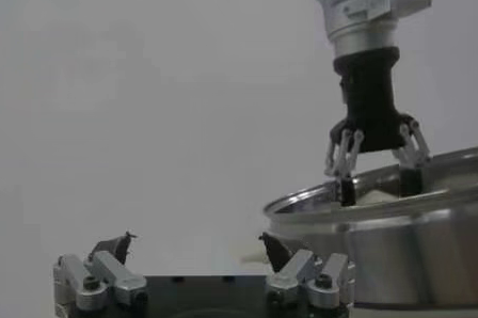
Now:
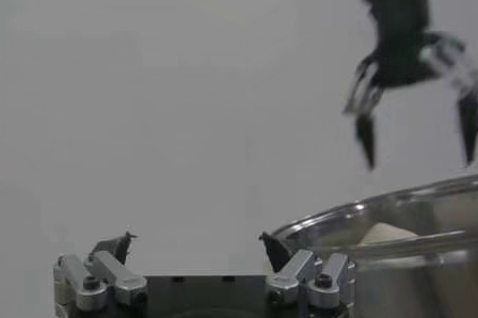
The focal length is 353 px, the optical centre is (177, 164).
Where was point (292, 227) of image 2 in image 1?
[289, 199]
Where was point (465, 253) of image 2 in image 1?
[448, 212]
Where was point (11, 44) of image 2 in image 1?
[10, 18]
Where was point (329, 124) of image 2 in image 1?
[327, 101]
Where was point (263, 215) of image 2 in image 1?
[260, 190]
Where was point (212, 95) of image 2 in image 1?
[212, 71]
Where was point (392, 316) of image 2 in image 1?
[378, 272]
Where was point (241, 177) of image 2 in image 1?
[239, 153]
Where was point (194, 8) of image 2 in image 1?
out of view
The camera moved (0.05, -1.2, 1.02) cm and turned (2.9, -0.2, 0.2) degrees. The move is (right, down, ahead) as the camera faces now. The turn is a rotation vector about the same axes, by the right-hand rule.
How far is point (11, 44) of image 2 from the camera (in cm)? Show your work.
In image 1: (10, 18)
Lens distortion: small
Corrected for the turn = (10, 18) rotated by (-2.9, 0.2, -0.2) degrees = (14, 39)
Disparity in y = 39 - 44 = -5 px, too small to triangulate
Depth ≈ 61.1 cm
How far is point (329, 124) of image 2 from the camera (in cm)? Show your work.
In image 1: (327, 101)
Lens distortion: small
Corrected for the turn = (327, 101) rotated by (-2.9, 0.2, -0.2) degrees = (327, 119)
Disparity in y = 119 - 124 = -5 px, too small to triangulate
Depth ≈ 70.4 cm
